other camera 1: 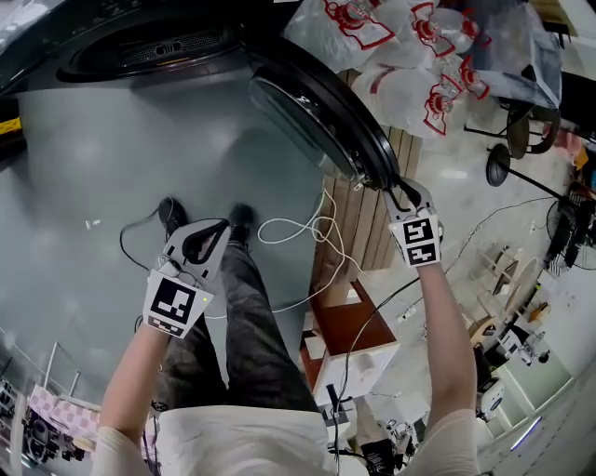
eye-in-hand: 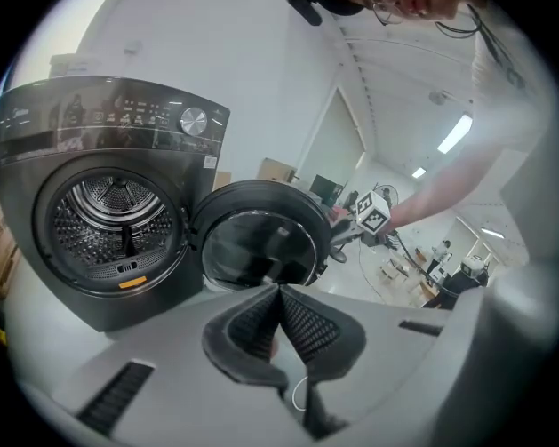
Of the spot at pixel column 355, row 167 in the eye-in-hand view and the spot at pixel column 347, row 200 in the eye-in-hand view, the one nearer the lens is the spot at pixel column 355, row 167 in the eye-in-hand view.
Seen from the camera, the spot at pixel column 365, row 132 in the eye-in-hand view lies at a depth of 9.6 ft.
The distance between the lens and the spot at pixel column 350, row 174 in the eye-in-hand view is 14.3 ft.
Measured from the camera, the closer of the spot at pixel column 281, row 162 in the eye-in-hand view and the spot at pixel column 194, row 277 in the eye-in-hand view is the spot at pixel column 194, row 277 in the eye-in-hand view.
